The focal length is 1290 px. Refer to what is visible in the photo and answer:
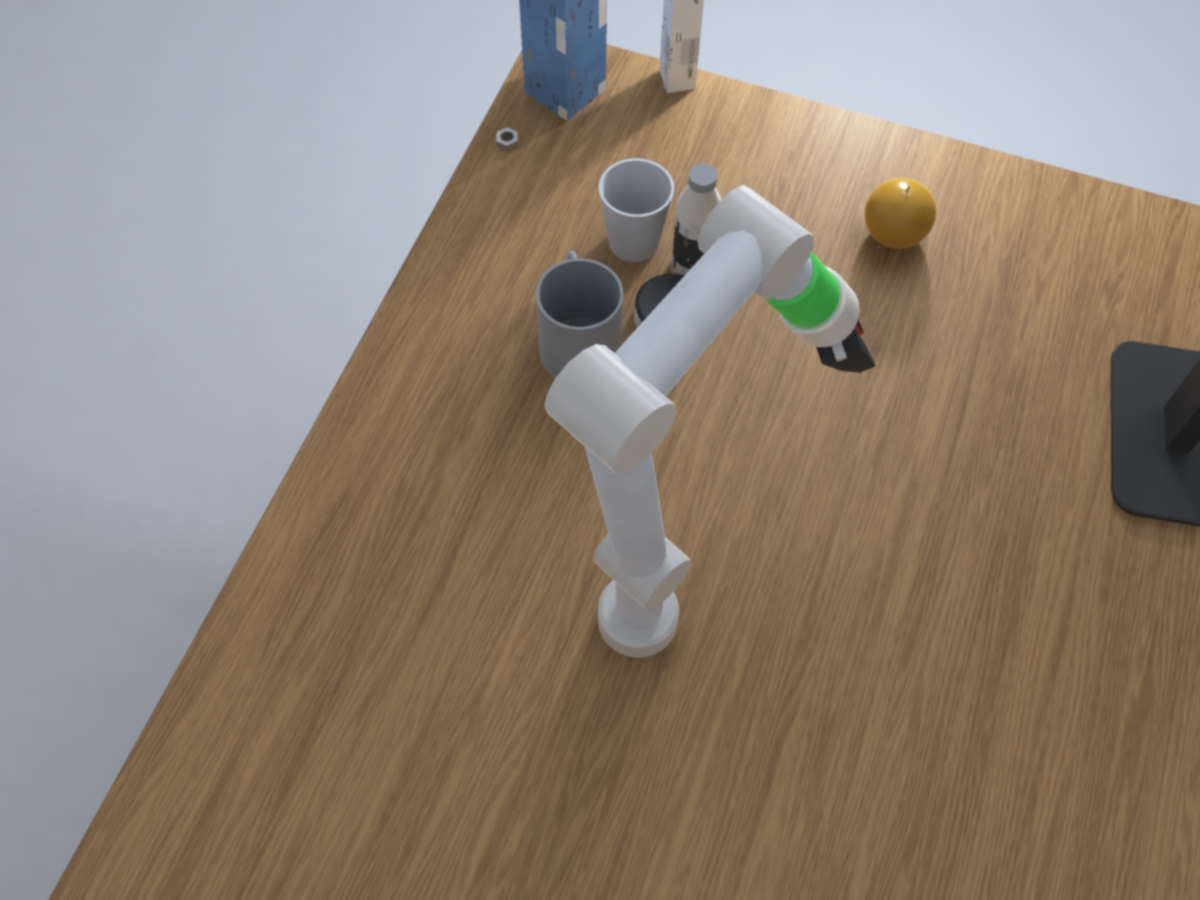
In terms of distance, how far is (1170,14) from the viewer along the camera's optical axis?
2.61m

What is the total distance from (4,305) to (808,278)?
5.600 ft

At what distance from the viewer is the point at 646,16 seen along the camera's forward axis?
2.60 m

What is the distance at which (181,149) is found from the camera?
95.22 inches

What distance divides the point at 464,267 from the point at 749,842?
72.0 centimetres

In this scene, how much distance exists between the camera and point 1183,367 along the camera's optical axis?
56.38 inches

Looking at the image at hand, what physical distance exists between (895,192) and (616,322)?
373 millimetres

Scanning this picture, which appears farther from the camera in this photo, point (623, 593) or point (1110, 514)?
point (1110, 514)

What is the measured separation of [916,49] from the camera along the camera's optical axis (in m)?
2.56

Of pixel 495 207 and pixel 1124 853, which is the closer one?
pixel 1124 853

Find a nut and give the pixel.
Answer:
(509, 144)

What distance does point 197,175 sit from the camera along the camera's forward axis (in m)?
2.39

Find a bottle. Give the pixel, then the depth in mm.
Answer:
[693,216], 1394 mm

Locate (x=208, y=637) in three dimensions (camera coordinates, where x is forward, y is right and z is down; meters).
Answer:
(1.281, -0.388, 0.186)

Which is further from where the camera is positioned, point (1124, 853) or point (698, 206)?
point (698, 206)

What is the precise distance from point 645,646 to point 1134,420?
1.964 feet

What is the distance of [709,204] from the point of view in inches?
54.52

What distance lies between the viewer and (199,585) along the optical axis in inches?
78.26

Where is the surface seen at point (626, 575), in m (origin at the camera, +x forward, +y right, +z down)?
(1.142, 0.023, 0.111)
